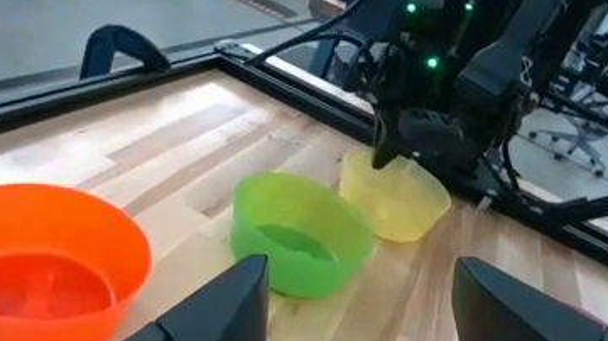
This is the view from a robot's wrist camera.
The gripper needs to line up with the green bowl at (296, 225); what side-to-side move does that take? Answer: 0.034 metres to the left.
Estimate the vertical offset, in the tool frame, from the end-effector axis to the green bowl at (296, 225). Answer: 0.143 metres down.
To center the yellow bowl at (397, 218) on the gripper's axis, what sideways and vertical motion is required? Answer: 0.064 metres to the right; 0.159 metres down.
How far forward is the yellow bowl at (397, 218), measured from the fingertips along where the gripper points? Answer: 0.407 metres.
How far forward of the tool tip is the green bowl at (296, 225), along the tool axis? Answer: 0.354 metres.
